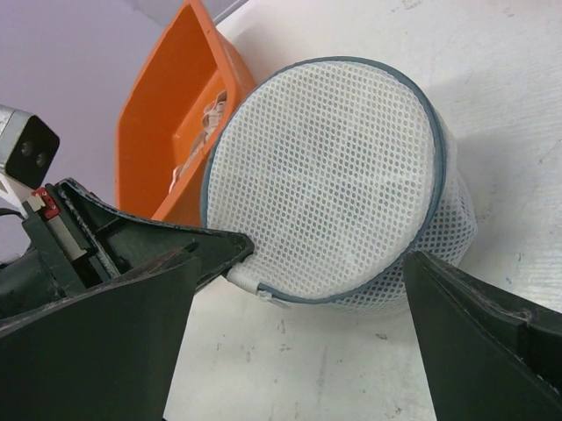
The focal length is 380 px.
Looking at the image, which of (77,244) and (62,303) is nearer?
(62,303)

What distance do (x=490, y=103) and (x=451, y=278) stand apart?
24.1 centimetres

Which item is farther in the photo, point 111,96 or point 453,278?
point 111,96

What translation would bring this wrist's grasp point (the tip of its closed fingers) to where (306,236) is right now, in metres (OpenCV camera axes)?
(0.009, -0.002, 0.090)

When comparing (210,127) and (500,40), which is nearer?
(500,40)

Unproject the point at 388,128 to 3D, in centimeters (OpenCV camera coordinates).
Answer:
(6.1, -4.7, 21.4)

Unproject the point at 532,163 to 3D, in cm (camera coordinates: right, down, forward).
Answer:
(17.5, -3.3, 25.2)

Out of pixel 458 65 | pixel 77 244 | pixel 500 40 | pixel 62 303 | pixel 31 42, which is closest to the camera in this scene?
pixel 62 303

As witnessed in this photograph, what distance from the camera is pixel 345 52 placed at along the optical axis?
1.462 ft

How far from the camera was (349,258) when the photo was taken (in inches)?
8.71

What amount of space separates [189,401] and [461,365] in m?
0.464

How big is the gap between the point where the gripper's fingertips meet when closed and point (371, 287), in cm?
9.6

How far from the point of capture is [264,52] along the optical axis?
600 mm

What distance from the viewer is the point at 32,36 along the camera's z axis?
0.725 meters

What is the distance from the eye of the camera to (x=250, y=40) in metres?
0.654

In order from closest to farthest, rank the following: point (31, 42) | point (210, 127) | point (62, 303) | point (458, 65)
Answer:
1. point (62, 303)
2. point (458, 65)
3. point (210, 127)
4. point (31, 42)

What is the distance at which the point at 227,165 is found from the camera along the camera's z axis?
0.874 ft

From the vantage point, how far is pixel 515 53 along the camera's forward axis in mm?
284

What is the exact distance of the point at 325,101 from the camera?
237 millimetres

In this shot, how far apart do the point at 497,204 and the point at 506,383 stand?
22.3 cm

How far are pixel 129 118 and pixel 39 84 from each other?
18.2 cm

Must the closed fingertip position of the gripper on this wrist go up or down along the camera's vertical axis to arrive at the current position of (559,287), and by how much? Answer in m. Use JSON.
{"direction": "down", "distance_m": 0.029}

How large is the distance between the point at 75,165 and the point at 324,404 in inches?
26.02

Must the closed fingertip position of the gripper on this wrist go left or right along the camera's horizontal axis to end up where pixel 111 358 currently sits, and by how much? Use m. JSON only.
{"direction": "left", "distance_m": 0.045}

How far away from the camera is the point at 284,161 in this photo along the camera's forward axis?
251 millimetres

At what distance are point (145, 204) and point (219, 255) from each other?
1.263 feet

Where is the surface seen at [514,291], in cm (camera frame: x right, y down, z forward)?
(15.3, 5.3, 23.8)
